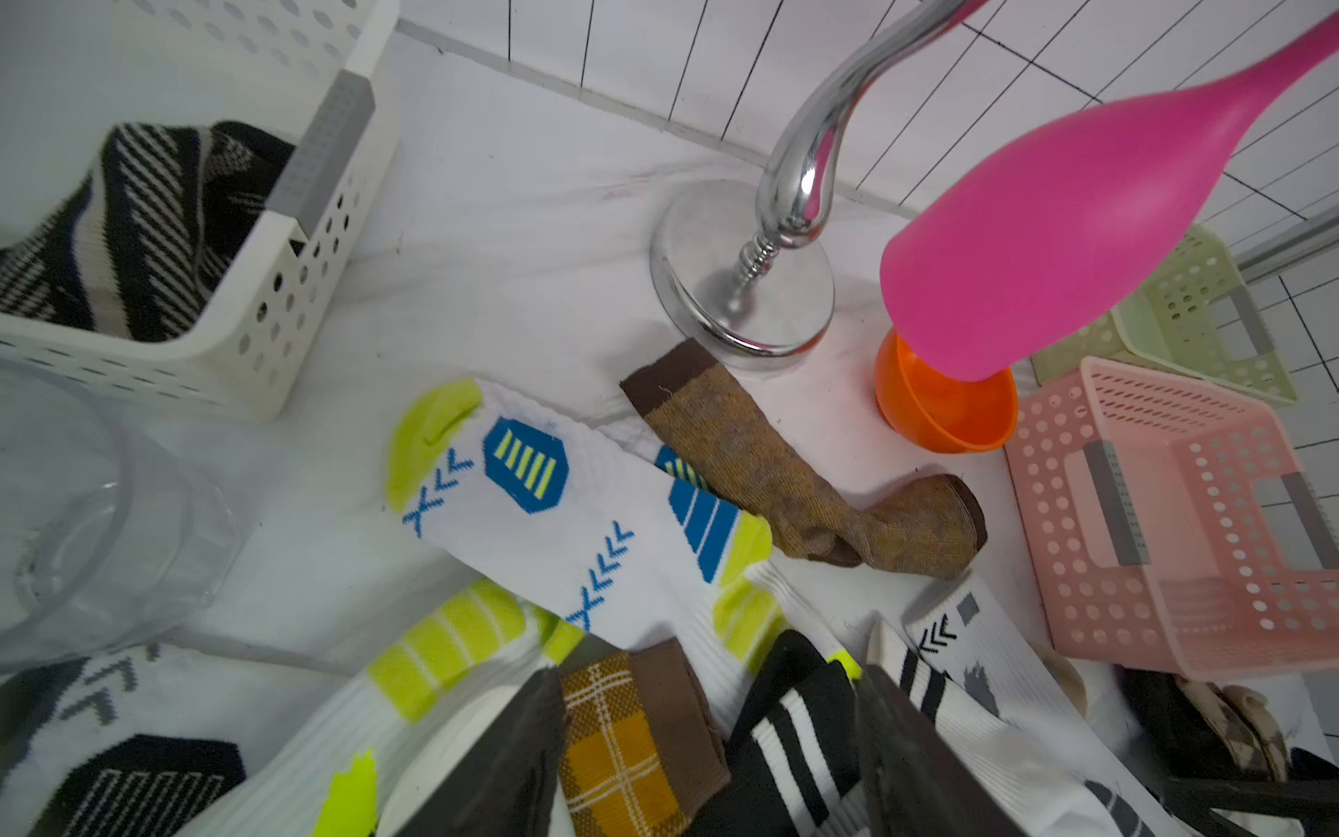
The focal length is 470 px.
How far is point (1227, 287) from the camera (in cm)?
54.4
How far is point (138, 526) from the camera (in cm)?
13.9
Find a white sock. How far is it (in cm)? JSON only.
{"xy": [983, 655], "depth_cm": 31.6}
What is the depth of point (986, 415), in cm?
35.7
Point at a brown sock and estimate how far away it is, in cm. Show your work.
Position in the image: (923, 533)
Endpoints: (621, 385), (966, 564)
Size in the image = √((966 - 621)² + (564 - 385)²) = 389 px
Physical size ≈ 25.9 cm
Depth = focal length × physical size / size in the image = 470 × 25.9 / 389 = 31.3 cm
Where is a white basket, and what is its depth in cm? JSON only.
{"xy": [272, 65], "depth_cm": 27.2}
